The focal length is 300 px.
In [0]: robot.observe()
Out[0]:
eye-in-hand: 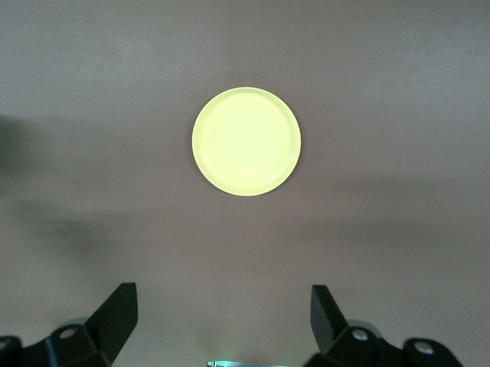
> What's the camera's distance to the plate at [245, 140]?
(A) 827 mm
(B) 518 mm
(B)
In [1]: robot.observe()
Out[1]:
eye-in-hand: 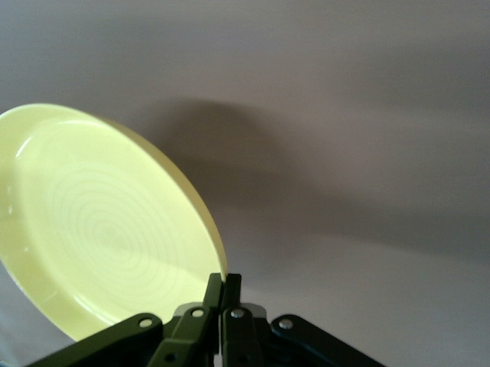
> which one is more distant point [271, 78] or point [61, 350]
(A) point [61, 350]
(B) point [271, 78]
(B)
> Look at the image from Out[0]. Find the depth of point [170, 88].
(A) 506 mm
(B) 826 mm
(A)
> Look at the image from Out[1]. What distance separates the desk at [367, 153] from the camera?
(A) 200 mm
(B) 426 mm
(A)
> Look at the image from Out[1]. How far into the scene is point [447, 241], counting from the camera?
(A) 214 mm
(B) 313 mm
(A)
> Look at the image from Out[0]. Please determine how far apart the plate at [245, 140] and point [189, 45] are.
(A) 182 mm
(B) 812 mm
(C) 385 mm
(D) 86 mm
(A)
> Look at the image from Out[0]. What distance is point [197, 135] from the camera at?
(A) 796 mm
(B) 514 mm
(B)
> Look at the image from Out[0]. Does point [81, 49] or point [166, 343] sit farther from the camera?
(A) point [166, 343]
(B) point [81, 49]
(A)
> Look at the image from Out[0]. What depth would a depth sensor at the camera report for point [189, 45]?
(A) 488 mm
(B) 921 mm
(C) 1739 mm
(A)
